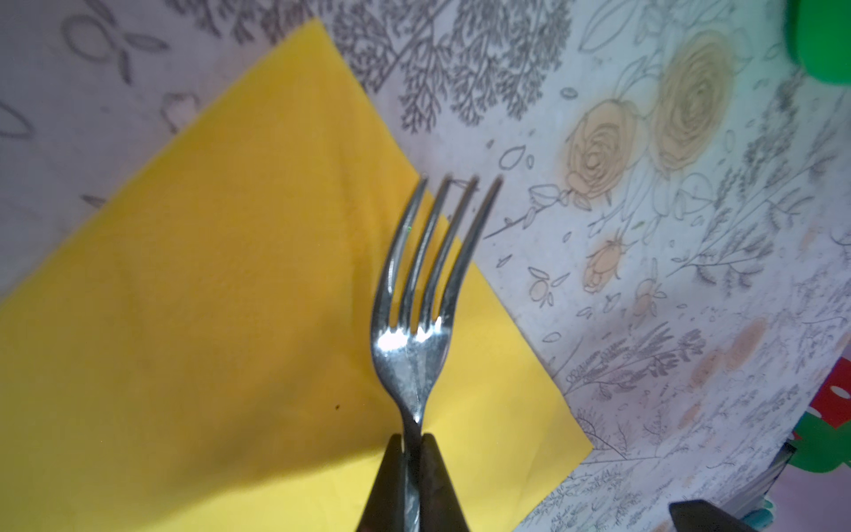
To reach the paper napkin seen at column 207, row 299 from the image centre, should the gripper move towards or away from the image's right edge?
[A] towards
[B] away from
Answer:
B
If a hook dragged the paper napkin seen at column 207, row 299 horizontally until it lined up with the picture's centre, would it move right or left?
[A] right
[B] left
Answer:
A
